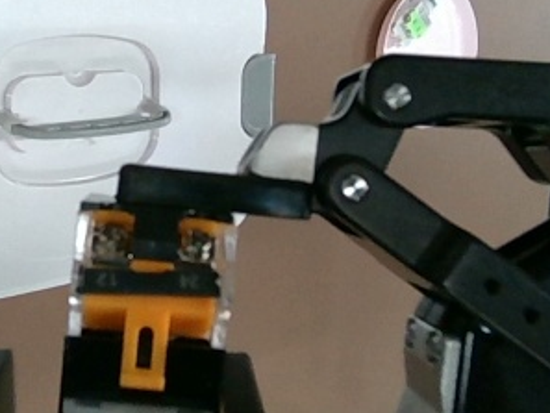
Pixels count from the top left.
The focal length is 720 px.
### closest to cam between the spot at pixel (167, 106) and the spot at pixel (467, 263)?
The spot at pixel (467, 263) is closest.

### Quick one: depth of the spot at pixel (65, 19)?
Maybe 43.0 centimeters.

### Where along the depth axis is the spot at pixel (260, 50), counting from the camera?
Looks like 53.8 centimeters.

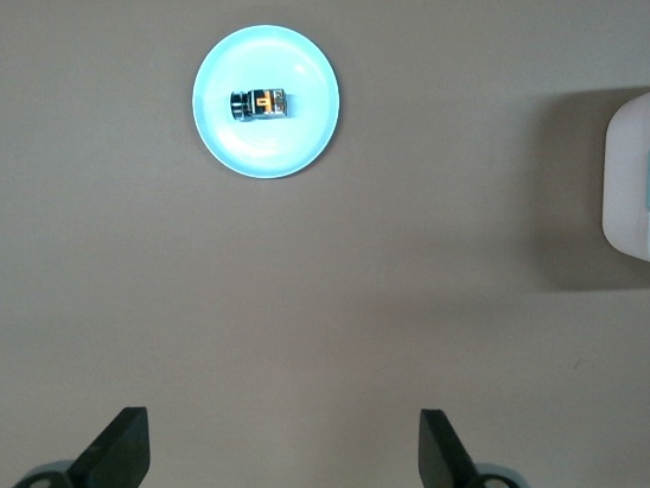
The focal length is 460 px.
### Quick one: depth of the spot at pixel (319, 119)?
Maybe 59.1 centimeters.

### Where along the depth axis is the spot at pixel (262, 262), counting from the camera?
Looks like 62.3 centimeters.

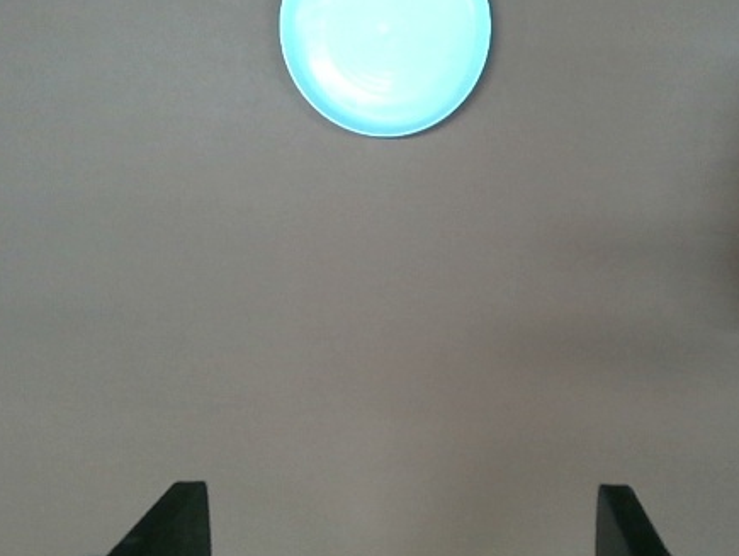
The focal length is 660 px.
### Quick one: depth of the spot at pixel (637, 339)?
Maybe 61.1 centimeters.

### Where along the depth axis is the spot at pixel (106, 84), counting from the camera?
Looks like 63.6 centimeters.

